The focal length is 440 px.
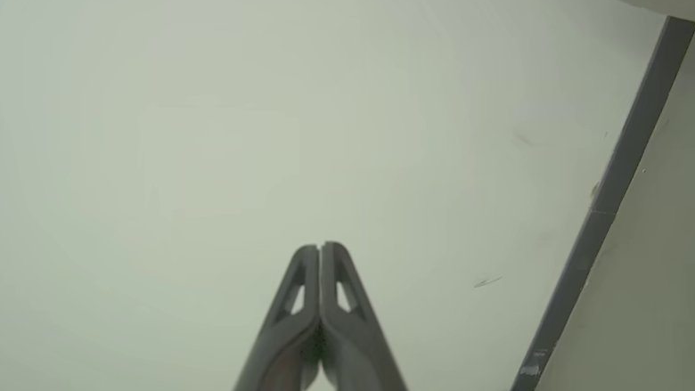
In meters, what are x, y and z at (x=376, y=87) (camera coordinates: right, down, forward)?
(0.040, -0.158, 0.709)

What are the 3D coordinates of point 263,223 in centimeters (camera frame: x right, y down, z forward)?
(-15.1, 4.8, 78.2)

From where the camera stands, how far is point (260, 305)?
2.771 ft

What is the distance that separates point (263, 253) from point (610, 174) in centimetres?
60.6

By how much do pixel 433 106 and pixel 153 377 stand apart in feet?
2.569

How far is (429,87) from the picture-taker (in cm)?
71.4

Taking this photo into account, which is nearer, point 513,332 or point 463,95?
point 463,95

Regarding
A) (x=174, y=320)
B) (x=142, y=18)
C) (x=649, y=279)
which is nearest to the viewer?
(x=142, y=18)

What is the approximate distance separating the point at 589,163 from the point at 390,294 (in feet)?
1.311

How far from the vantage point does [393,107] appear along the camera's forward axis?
2.367ft

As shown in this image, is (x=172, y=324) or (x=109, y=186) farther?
(x=172, y=324)

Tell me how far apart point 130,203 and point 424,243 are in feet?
1.734

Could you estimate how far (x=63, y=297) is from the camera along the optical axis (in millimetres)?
790

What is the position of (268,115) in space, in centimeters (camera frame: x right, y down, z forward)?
(-12.5, -12.4, 71.1)

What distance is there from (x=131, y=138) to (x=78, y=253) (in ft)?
0.823

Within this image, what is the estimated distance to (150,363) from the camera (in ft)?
2.849

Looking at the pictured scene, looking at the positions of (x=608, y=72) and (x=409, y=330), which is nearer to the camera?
(x=608, y=72)

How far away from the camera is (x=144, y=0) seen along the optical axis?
0.632 m

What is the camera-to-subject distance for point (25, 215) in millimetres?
726

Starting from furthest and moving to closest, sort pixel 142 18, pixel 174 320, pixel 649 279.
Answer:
1. pixel 174 320
2. pixel 649 279
3. pixel 142 18

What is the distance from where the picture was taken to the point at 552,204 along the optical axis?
2.646 ft

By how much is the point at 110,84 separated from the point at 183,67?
117mm

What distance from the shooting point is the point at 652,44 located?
719 millimetres
